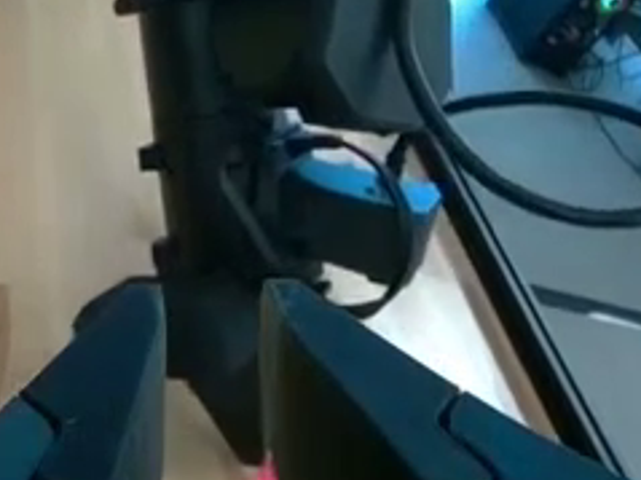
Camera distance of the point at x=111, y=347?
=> 3.3 inches.
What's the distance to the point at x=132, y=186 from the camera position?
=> 19.3 inches.
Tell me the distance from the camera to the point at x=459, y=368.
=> 21.7 inches.
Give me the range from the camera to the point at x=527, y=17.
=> 155.4 inches.
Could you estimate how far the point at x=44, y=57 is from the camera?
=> 20.5 inches.
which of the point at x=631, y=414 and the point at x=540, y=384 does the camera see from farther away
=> The point at x=631, y=414.
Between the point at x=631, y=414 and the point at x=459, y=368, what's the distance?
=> 82.6 inches.
